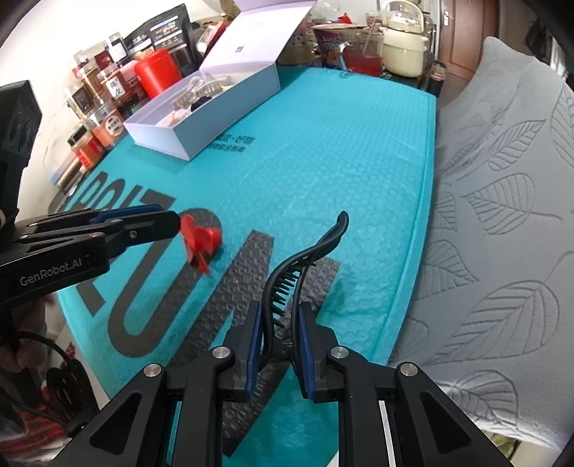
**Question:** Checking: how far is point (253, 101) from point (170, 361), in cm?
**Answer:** Approximately 37 centimetres.

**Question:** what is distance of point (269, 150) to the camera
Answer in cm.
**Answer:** It's roughly 26 centimetres from the lens.

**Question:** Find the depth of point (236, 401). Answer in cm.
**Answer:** Point (236, 401) sits about 6 centimetres away.

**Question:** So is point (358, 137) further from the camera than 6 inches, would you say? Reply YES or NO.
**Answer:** YES

